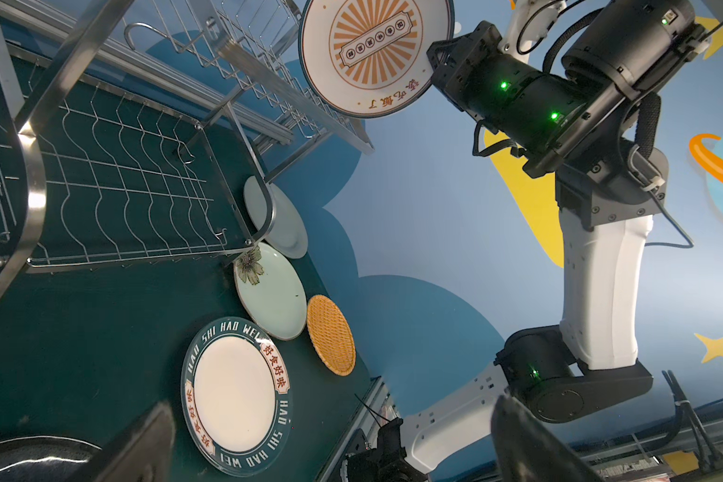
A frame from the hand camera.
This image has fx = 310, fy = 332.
The cream plate seen at [378, 10] is located 44.0 cm from the end effector's fingertips.
